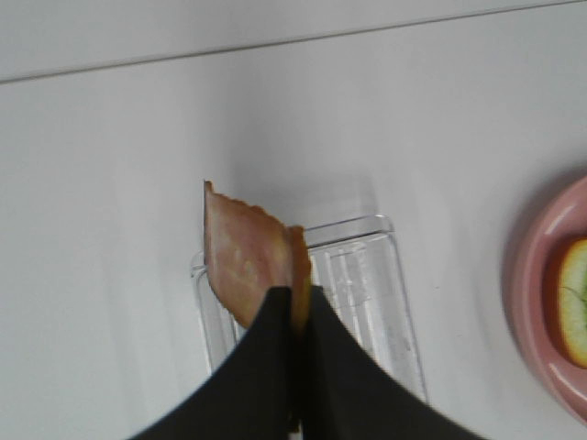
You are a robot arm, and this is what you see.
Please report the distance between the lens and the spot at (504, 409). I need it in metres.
The depth of the spot at (504, 409) is 0.347m.
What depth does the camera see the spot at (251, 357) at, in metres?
The spot at (251, 357) sits 0.083m from the camera.
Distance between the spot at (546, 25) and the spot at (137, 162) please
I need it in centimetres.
The spot at (546, 25) and the spot at (137, 162) sit about 33.4cm from each other.
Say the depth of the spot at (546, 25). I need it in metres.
Relative to the camera, the spot at (546, 25) sits at a depth of 0.363m.
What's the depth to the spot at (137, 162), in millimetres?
The distance from the camera to the spot at (137, 162) is 323mm.
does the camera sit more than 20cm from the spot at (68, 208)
yep
